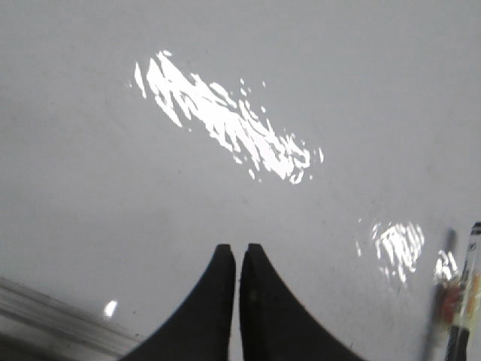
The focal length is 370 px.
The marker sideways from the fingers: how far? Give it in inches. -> 6.8 right
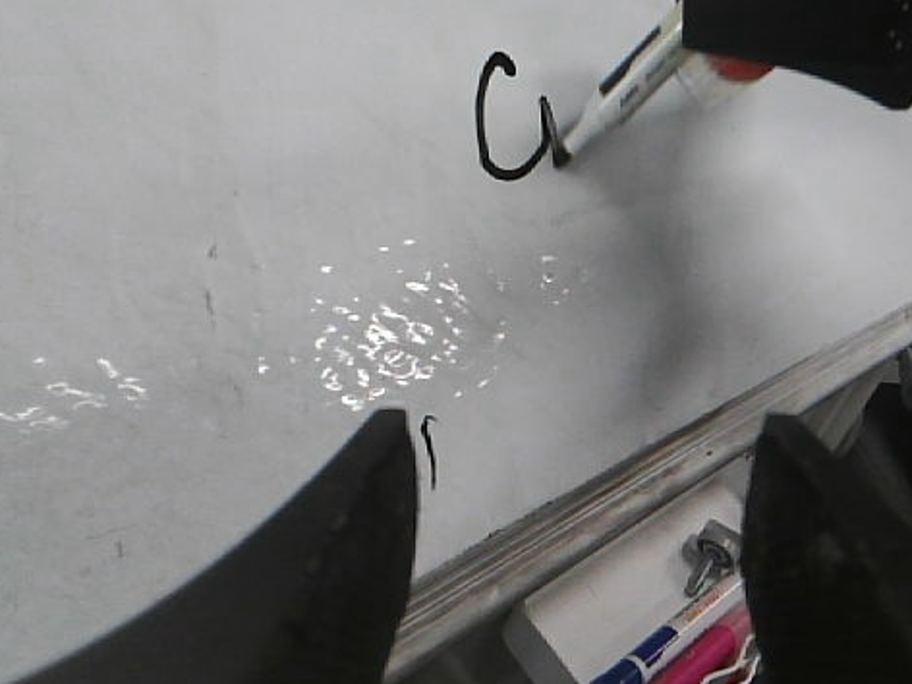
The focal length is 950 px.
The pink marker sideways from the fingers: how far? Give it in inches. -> 2.5 right
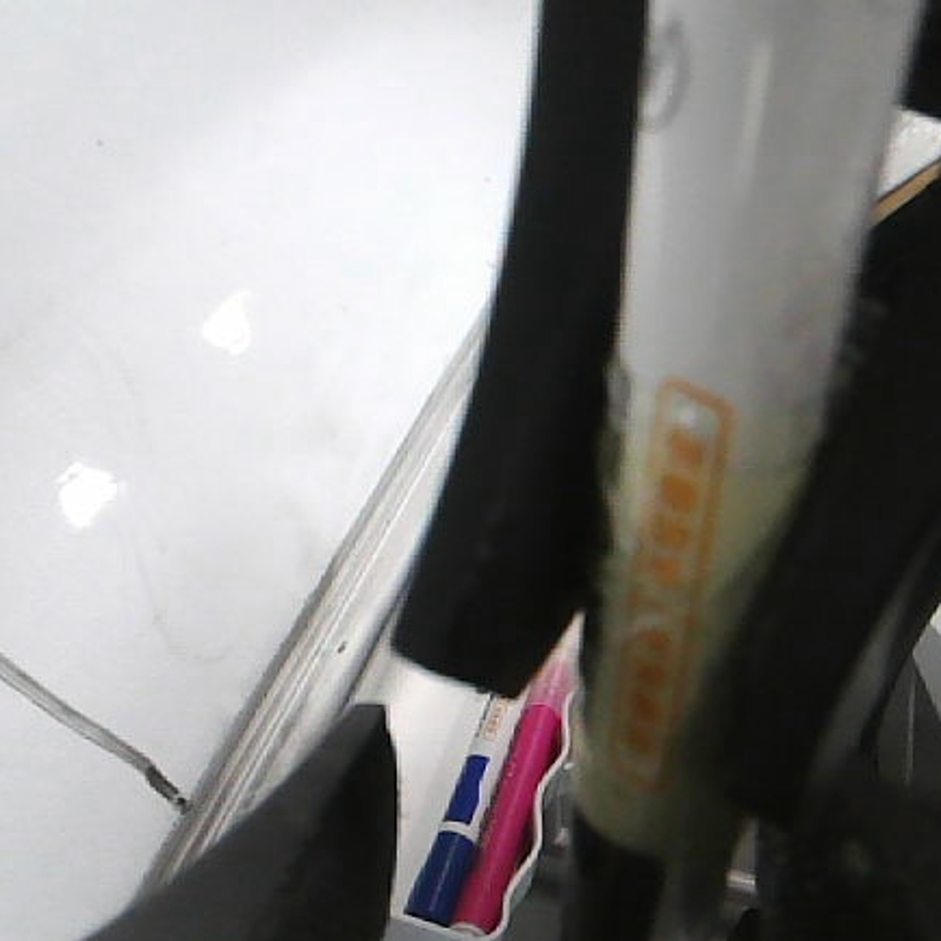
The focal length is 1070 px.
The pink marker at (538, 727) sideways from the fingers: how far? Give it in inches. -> 0.6 left
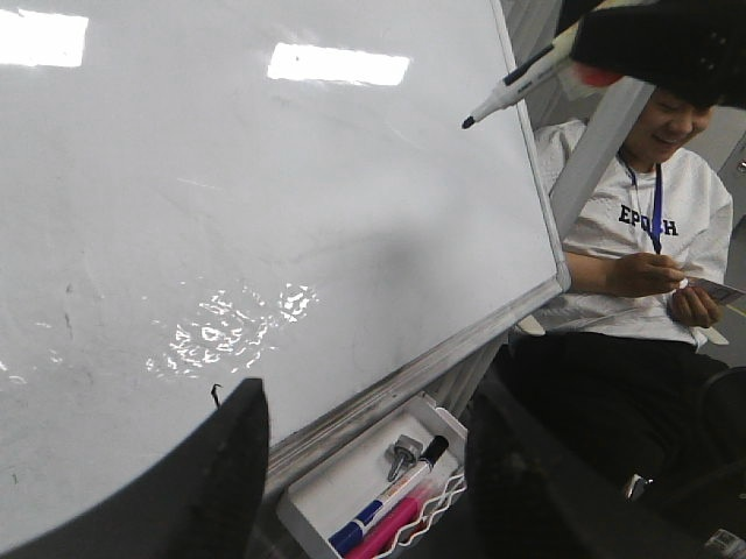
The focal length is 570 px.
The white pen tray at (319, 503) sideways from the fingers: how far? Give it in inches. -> 1.6 left
